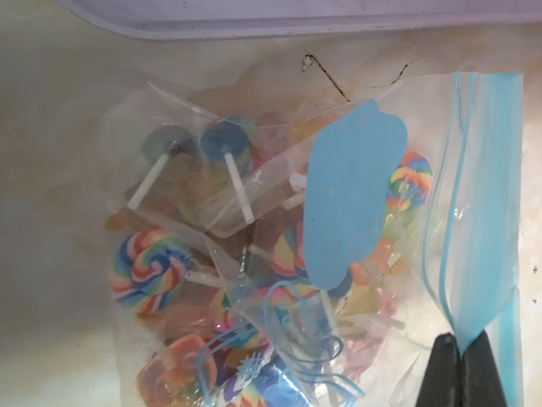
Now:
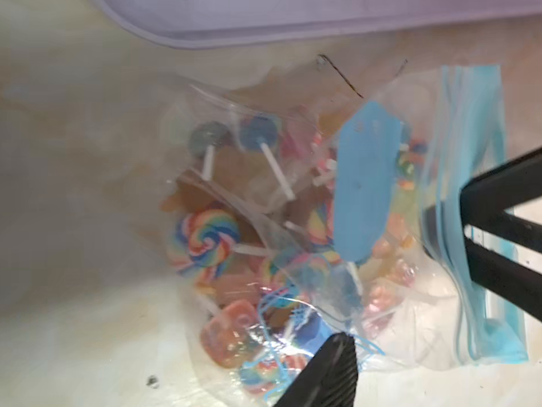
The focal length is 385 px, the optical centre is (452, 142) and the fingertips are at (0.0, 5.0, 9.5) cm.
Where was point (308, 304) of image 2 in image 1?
[268, 347]
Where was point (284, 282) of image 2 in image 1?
[239, 321]
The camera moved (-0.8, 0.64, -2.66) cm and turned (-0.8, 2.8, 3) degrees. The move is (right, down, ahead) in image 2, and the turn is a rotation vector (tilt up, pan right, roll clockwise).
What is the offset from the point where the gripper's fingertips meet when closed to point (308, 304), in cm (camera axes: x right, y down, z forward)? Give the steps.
In image 1: (268, 347)
Lens distortion: small
Without the rotation = (268, 347) rotated by (0.8, -2.8, -3) degrees = (257, 355)
Shift in x = 257 - 308 = -51 px
Pixels from centre = 257 - 452 = -195 px
Depth = (focal length × move right - pixels from centre × move ahead) / shift = (385 × (-0.8) - (-195) × (-2.66)) / (-51) = (-308 - 518.7) / (-51) = -826.7 / (-51) = 16.2 cm
Right of the camera ≈ -6.1 cm
Down from the camera ≈ 6.4 cm
From the fingertips = (right, down, depth) - fingertips = (-6.1, 6.4, 16.2) - (0.0, 5.0, 9.5) = (-6.1, 1.4, 6.7) cm
Is that point where the fingertips would close? no
